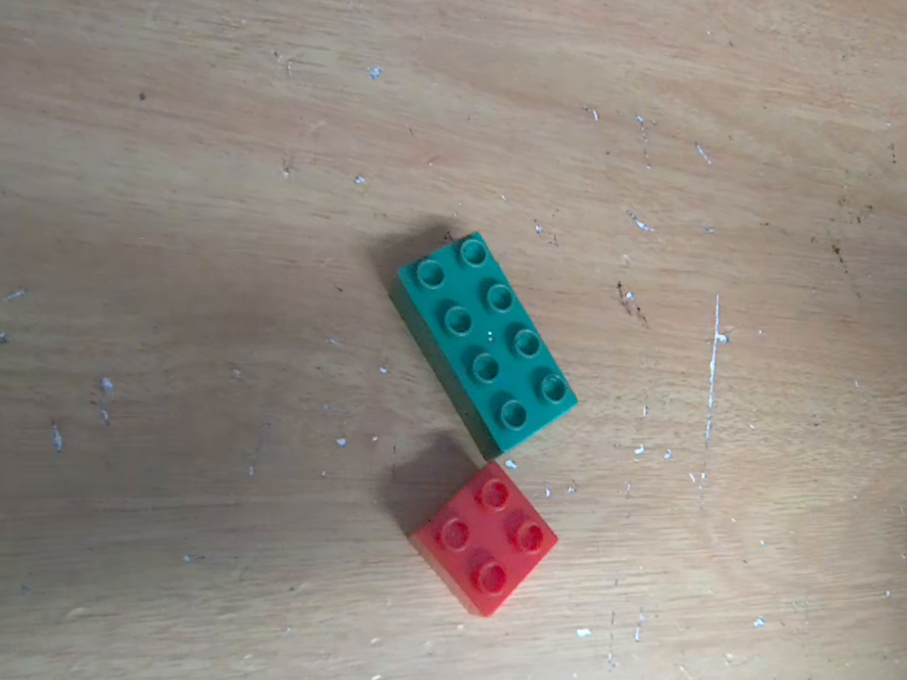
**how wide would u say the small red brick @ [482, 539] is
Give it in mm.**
around 33 millimetres

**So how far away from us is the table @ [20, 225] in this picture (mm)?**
around 178 millimetres

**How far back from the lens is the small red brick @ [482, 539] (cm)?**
around 19.0 centimetres

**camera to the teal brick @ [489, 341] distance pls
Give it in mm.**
around 204 millimetres

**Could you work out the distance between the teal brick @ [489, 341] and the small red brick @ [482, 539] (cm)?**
around 5.9 centimetres

